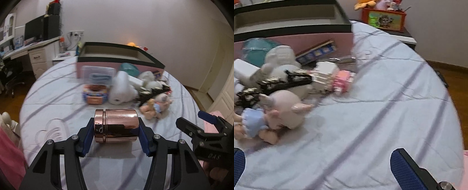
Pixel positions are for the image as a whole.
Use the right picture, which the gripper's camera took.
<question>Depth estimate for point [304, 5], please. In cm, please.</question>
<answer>40 centimetres</answer>
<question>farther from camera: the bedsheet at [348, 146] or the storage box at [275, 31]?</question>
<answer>the storage box</answer>
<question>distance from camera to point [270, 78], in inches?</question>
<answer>7 inches</answer>
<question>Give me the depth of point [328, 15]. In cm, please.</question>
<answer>43 centimetres</answer>
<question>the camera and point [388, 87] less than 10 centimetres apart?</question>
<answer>no</answer>
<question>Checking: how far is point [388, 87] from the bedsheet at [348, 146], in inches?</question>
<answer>4 inches</answer>
